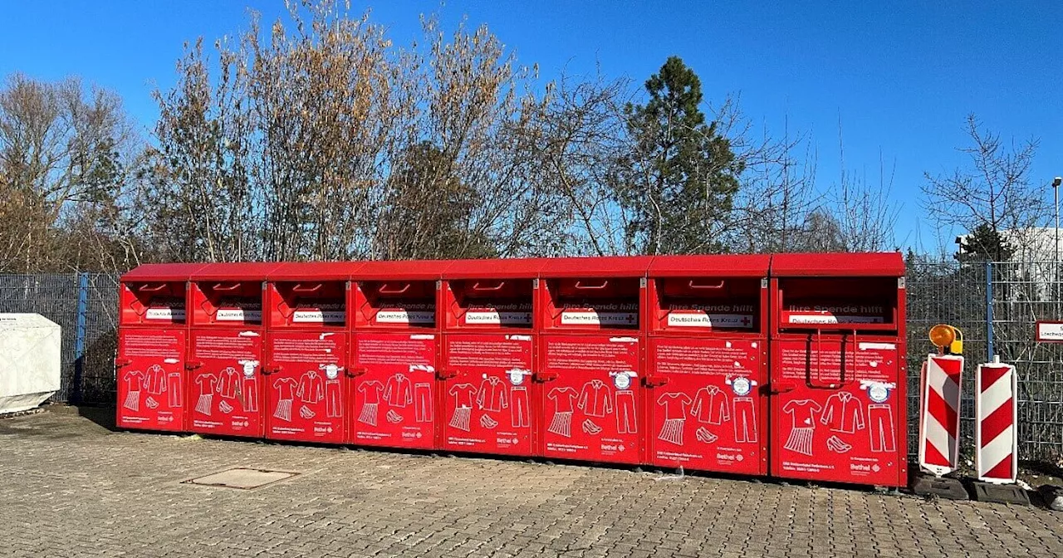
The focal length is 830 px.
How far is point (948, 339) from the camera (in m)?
7.38
